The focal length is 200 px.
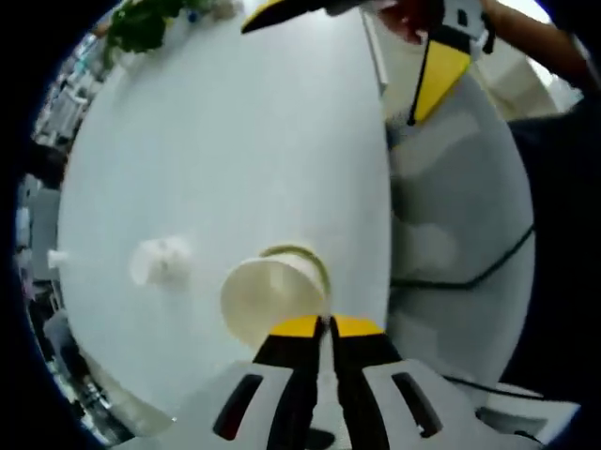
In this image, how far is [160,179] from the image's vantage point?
0.839 ft

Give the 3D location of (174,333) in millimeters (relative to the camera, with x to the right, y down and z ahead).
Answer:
(-254, 177, 242)

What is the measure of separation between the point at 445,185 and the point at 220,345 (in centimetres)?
40.0

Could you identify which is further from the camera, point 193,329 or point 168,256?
point 193,329

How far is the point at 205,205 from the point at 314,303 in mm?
235

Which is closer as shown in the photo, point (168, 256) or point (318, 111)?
point (168, 256)

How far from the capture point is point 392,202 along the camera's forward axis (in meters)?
0.305

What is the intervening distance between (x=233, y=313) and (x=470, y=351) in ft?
0.826

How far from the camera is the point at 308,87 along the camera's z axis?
274 mm

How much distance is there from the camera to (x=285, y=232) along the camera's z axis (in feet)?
0.851

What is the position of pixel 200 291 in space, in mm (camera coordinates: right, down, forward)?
(-180, 90, 250)

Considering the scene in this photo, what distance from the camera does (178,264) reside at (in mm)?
229

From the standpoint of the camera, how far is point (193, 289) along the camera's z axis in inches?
9.82

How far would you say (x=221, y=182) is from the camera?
0.260 meters

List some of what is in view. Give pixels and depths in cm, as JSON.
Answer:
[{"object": "white paper cup", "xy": [268, 300], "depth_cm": 10.5}, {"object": "blurred cup", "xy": [160, 261], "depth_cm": 18.9}]

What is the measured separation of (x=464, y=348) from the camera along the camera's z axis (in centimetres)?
16.3

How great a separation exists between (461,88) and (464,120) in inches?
1.76

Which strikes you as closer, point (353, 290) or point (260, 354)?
point (260, 354)
